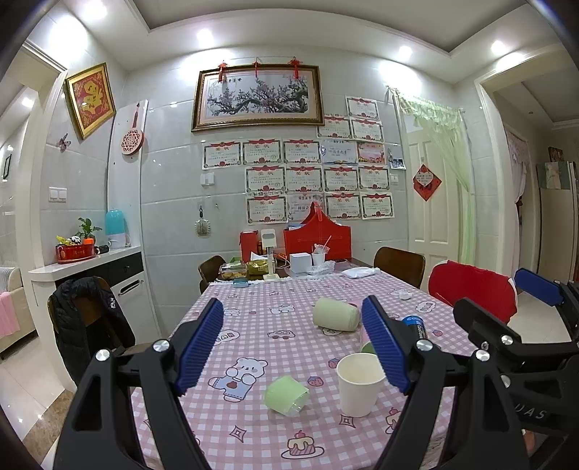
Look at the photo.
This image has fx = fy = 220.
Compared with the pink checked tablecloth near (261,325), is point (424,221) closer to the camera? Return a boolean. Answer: False
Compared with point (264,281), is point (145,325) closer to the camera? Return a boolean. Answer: False
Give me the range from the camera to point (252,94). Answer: 1.38 m or so.
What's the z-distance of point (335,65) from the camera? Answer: 1.43 m from the camera.
